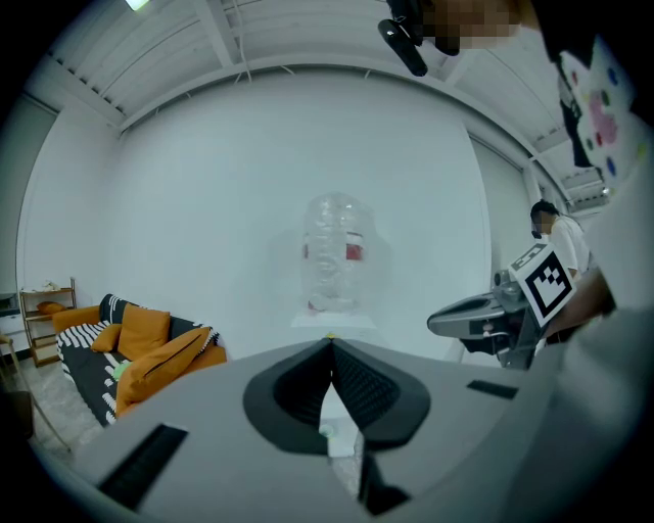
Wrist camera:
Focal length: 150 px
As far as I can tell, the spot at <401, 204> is 0.82 meters from the camera.
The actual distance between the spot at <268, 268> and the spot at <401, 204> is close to 0.82 meters.
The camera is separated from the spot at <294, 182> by 0.79 meters.
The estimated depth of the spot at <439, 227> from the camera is 0.83 meters.
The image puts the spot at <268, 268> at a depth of 0.78 meters.
